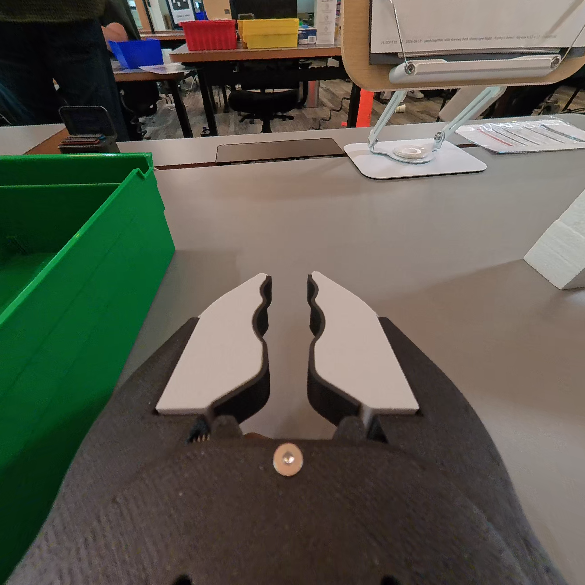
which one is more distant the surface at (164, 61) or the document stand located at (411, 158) the surface at (164, 61)
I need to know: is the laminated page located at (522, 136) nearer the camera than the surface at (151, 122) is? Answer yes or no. yes
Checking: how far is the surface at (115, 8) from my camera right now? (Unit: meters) about 1.670 meters
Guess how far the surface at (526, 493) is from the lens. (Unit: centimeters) about 14.1 centimeters
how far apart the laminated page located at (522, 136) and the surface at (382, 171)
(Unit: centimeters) about 39.3 centimeters
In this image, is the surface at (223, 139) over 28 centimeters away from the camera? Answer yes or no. yes
